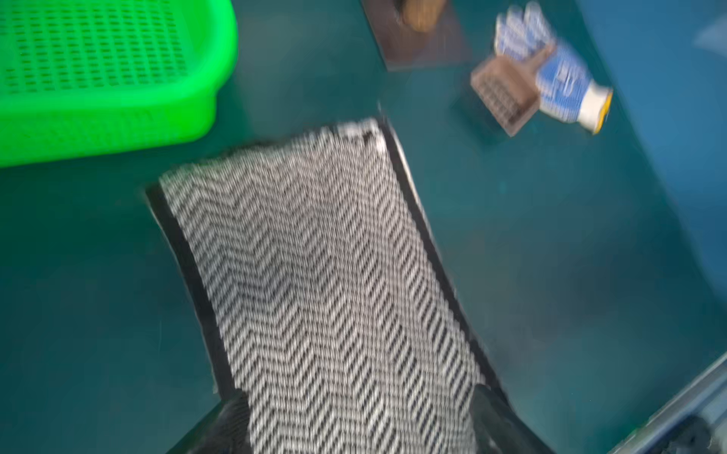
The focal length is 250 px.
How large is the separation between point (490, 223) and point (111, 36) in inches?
16.68

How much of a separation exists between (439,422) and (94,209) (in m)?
0.358

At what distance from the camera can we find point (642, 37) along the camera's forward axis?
16.64 inches

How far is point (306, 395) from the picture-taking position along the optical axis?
0.223 meters

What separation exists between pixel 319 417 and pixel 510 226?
0.973 ft

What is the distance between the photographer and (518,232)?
1.065 feet

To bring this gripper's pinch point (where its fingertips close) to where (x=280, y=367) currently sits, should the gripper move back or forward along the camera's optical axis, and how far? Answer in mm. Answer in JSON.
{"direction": "forward", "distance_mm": 126}

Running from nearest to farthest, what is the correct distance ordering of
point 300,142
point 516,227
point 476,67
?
point 300,142
point 516,227
point 476,67

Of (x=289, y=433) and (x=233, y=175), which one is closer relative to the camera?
(x=289, y=433)

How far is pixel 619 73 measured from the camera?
44.7cm

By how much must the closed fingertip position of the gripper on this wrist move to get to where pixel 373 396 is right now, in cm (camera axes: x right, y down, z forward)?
(1.3, 8.7, 14.2)

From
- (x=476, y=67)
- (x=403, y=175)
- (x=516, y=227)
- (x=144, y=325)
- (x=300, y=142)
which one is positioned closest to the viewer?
(x=144, y=325)

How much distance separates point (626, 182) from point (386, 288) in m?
0.441

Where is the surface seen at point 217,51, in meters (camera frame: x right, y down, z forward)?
(-0.093, -0.114, 0.165)

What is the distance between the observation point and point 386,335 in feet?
0.825

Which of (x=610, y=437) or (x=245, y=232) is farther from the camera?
(x=610, y=437)

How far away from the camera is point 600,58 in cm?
44.9

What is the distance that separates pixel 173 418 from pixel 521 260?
385 millimetres

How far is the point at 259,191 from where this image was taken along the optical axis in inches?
9.63

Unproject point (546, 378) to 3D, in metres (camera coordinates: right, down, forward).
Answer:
(0.219, 0.153, 0.297)

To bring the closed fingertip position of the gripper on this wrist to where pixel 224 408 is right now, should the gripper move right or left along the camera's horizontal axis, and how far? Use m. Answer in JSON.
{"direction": "left", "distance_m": 0.037}

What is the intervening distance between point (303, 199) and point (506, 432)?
228mm

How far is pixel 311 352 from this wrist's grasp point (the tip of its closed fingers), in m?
0.149

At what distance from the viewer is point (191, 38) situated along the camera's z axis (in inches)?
9.54

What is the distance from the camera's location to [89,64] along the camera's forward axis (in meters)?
0.220

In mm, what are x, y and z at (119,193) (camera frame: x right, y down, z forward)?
(-208, -37, 219)

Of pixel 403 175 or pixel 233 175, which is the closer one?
pixel 233 175
